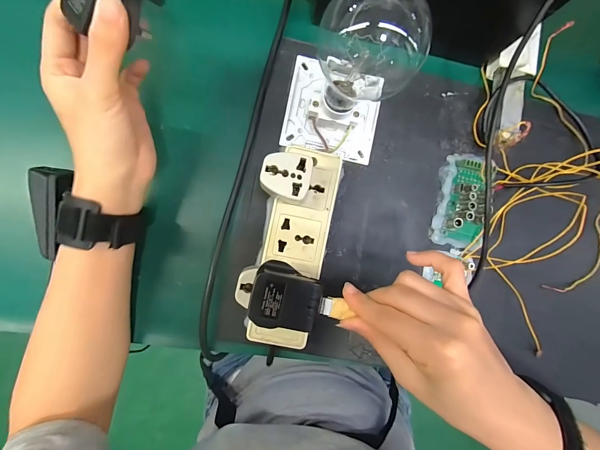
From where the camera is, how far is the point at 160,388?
0.884 meters

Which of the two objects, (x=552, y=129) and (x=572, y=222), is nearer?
(x=572, y=222)

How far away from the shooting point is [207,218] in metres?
0.313

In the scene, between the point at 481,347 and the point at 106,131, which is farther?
the point at 106,131

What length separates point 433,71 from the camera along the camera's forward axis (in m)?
0.301

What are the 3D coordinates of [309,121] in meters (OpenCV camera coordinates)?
(0.009, -0.099, 0.288)

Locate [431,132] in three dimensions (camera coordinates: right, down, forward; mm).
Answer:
(134, -94, 306)

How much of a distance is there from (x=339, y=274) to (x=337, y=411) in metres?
0.171

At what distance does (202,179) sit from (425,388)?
257 mm

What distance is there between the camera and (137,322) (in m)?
0.274

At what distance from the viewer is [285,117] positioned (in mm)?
286

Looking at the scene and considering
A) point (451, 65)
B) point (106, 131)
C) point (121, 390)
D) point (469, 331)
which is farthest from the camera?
point (121, 390)

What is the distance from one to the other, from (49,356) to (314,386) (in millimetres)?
267

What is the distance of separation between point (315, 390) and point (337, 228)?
20.7 centimetres

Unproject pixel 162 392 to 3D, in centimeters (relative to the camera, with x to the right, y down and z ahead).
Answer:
(-40.4, 49.2, 88.7)

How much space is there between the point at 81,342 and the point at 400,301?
0.231m

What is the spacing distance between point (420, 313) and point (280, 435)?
0.196 m

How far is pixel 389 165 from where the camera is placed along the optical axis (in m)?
0.299

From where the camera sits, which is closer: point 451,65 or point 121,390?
point 451,65

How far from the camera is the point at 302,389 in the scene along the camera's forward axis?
36.1 cm

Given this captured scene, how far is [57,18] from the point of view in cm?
18.9

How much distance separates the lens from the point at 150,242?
279 millimetres

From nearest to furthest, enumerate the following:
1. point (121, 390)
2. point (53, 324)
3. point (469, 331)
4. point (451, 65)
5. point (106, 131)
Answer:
1. point (469, 331)
2. point (106, 131)
3. point (53, 324)
4. point (451, 65)
5. point (121, 390)
